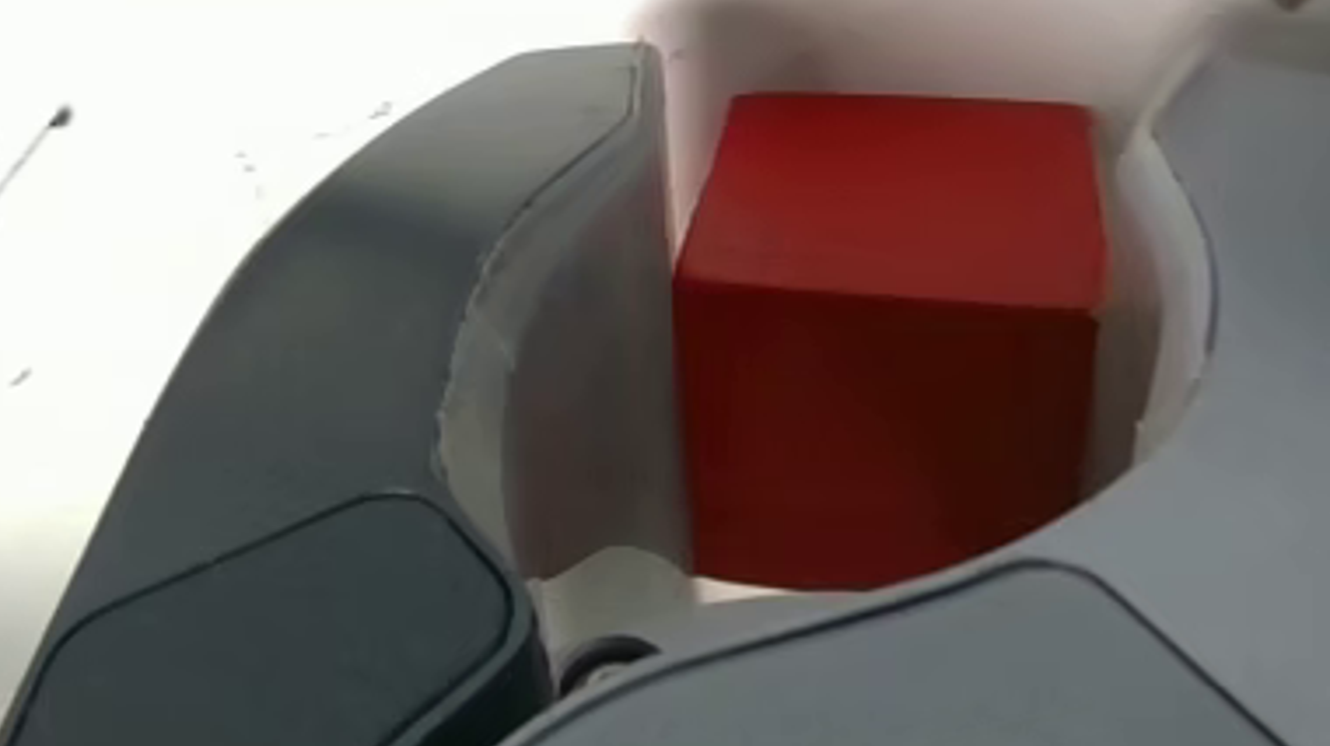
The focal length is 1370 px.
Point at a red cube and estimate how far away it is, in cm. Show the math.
Pixel: (894, 260)
Opposite edges: (680, 341), (1093, 341)
Size in the image = 1093 - 680 = 413 px
True size ≈ 3.6 cm
Distance = focal length × true size / size in the image = 1370 × 3.6 / 413 = 11.9 cm
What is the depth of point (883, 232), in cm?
12.9
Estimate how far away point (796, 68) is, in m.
0.159
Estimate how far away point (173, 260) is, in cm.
19.7
